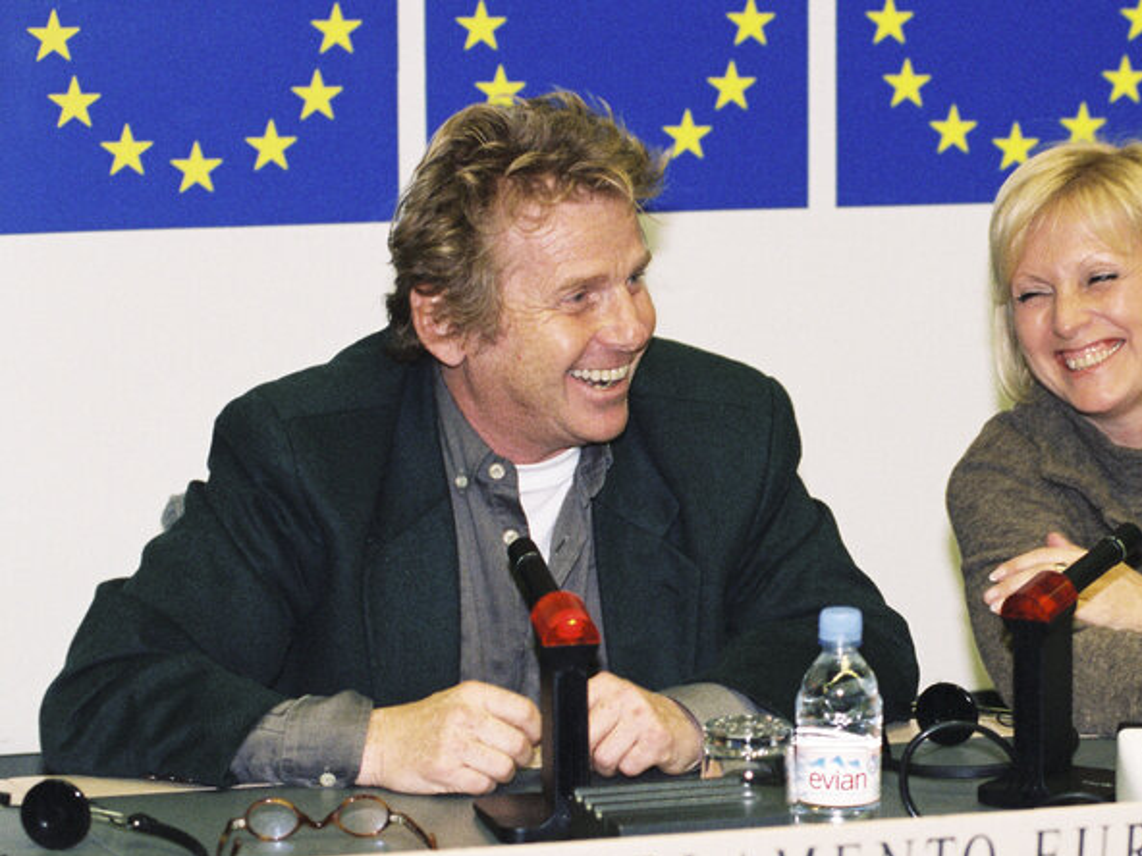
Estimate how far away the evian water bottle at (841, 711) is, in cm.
361.0
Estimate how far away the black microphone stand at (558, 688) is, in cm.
360.8
